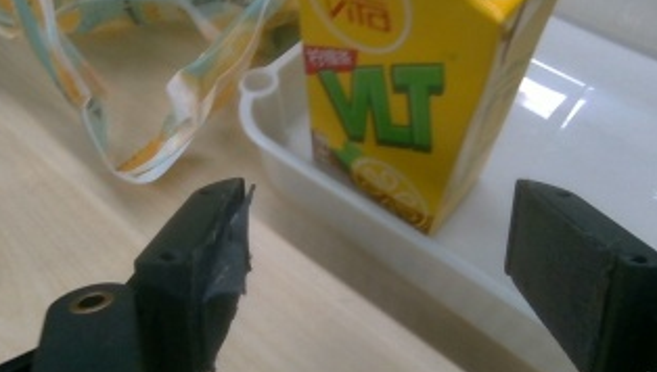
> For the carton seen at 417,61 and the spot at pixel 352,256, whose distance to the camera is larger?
The spot at pixel 352,256.
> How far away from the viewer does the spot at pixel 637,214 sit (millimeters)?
Roughly 193 mm.
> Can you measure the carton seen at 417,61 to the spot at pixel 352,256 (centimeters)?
Roughly 9.0 cm.
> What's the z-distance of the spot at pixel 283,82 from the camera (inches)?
Roughly 7.6 in.
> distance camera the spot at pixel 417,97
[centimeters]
Roughly 13.2 cm.
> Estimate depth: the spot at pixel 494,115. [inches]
Roughly 5.7 in.
